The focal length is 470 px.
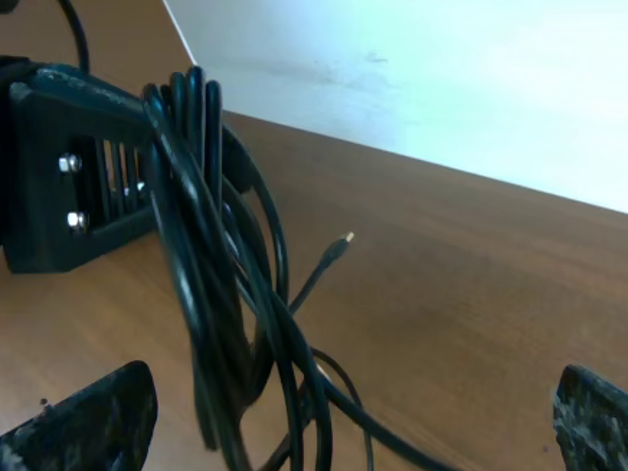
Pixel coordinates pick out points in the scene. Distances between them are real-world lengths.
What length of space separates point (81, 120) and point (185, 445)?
17.75 inches

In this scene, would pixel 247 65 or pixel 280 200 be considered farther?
pixel 247 65

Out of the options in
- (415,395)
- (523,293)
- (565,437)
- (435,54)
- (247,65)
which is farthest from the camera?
(247,65)

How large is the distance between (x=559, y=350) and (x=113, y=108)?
0.475 m

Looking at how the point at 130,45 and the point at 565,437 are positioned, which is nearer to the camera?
the point at 565,437

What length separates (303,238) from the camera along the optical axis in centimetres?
70.9

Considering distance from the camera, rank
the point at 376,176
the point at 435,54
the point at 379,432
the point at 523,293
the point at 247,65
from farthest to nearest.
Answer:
the point at 247,65 > the point at 376,176 > the point at 435,54 > the point at 523,293 > the point at 379,432

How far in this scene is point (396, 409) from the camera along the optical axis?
477 millimetres

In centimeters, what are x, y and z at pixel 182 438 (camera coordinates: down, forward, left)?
(22.0, 52.4, 14.1)

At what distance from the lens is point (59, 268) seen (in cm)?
17.3

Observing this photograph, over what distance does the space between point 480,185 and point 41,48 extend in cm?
79.5

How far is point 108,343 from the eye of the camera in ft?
2.163

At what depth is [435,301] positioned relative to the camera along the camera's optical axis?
1.832 feet

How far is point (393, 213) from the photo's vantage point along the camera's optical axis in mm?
691

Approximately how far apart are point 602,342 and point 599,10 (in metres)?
0.343

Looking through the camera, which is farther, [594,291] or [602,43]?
[594,291]

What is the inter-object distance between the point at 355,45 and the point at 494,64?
228 millimetres

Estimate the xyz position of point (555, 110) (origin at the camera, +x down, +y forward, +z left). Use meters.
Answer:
(-0.155, 0.549, -0.298)

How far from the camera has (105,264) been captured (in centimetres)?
79.2

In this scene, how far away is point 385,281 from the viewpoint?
603 mm

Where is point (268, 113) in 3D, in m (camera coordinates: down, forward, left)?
(-0.258, 0.990, 0.093)

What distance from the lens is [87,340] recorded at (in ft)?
2.216

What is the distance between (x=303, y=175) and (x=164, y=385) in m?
0.413
